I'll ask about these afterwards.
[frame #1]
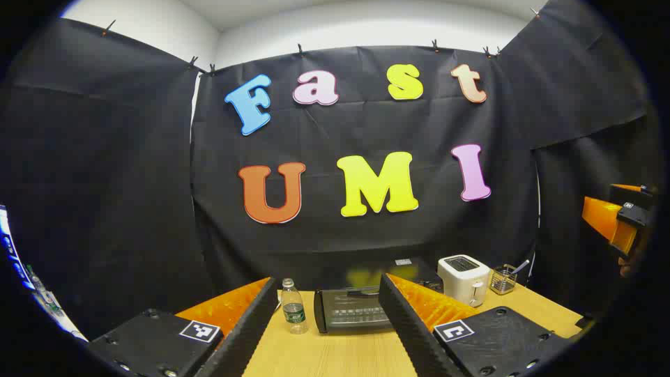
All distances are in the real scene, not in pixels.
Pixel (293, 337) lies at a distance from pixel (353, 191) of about 673 mm.
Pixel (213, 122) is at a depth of 999 mm.
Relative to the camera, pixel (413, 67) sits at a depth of 1008 mm.
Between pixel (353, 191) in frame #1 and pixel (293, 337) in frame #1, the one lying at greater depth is pixel (353, 191) in frame #1.
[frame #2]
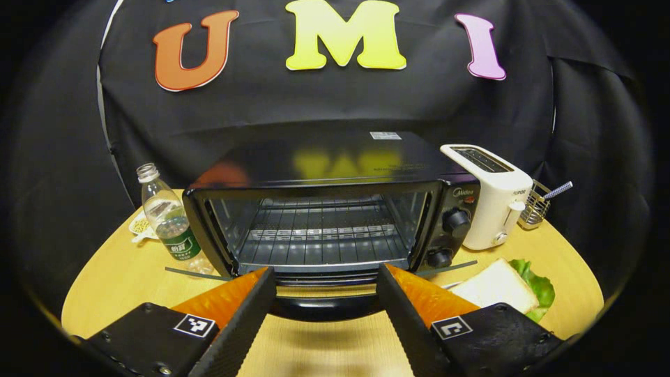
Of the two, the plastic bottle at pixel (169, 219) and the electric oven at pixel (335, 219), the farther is the electric oven.
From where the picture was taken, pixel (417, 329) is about 73 mm away.
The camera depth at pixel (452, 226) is 218 mm.
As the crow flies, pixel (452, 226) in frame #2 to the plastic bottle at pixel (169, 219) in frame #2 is 344 mm.
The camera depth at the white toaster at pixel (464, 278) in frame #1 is 495 mm.
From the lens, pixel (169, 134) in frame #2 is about 532 mm away.
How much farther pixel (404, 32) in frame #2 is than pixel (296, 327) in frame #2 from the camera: 222 mm.
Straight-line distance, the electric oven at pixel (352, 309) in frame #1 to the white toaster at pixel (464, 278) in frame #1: 320 mm.
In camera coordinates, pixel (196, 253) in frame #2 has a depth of 274 mm.
